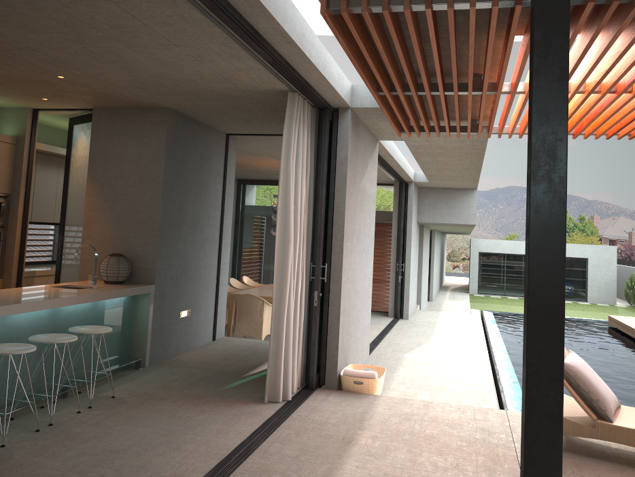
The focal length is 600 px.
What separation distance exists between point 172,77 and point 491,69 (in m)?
2.86

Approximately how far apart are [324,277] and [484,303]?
2124cm

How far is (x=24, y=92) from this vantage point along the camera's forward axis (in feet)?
21.3

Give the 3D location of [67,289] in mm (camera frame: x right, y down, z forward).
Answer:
(-2458, 497, 5975)

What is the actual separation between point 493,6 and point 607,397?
3.42 metres

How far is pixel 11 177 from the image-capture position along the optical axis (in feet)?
24.1

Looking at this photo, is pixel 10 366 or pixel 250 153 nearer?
pixel 10 366

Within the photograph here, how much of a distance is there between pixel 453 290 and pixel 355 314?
85.3 feet

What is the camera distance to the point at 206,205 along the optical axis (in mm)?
8100

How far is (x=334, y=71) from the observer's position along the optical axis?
5.51m

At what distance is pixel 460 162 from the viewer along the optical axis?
34.4 feet

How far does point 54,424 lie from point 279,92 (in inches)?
137

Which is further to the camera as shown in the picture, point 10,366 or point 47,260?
point 47,260

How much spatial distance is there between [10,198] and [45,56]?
3.00 m

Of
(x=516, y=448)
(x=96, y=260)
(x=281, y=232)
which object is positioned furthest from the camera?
(x=96, y=260)

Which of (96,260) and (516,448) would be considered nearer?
(516,448)

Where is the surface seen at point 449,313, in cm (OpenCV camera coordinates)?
(347, 196, 1614)

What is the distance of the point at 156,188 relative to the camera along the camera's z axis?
6.91 m

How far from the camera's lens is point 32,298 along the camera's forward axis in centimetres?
518

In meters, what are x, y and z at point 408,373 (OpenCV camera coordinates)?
(1.30, 1.90, 8.76)

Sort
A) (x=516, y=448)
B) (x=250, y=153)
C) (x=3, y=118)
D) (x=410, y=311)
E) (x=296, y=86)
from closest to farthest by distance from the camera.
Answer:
(x=516, y=448), (x=296, y=86), (x=3, y=118), (x=250, y=153), (x=410, y=311)

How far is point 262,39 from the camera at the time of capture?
13.6ft

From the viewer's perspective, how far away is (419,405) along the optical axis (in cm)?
598
